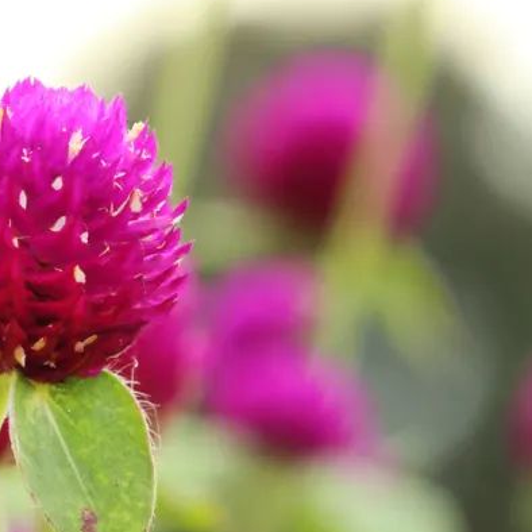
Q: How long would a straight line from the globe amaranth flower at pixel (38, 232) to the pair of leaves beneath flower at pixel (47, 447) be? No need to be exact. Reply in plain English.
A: Looks like 2 cm.
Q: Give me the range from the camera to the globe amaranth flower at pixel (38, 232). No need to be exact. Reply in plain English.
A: 27 cm or so.
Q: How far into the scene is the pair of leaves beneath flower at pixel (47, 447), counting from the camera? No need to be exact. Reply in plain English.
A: Close to 28 cm.
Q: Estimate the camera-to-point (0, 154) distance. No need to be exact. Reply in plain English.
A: Maybe 27 cm.
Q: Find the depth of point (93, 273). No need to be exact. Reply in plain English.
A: 27 cm or so.
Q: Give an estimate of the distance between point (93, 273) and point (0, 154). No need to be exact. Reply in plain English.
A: approx 1 cm
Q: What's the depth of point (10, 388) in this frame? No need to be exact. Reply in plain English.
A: 28 cm.
